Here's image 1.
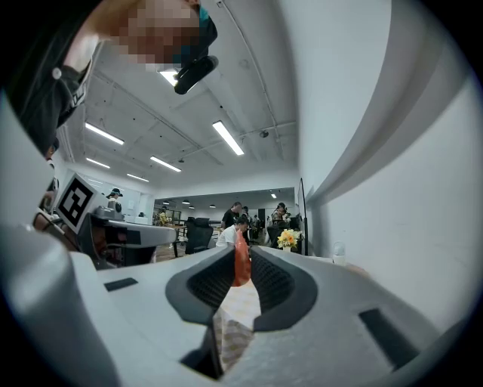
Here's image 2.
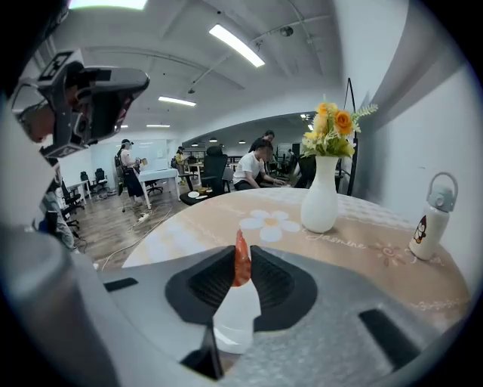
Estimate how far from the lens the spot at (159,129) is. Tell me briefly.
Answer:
Approximately 507 cm.
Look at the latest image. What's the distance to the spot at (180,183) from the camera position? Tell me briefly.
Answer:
The depth is 436 cm.
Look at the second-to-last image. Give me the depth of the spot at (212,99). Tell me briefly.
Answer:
Around 197 cm.
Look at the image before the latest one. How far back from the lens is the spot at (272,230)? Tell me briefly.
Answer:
Looks like 206 cm.
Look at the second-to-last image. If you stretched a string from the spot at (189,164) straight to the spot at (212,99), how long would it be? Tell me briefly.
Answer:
Straight line: 349 cm.
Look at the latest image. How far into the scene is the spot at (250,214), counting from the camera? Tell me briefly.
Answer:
Looks like 40 cm.
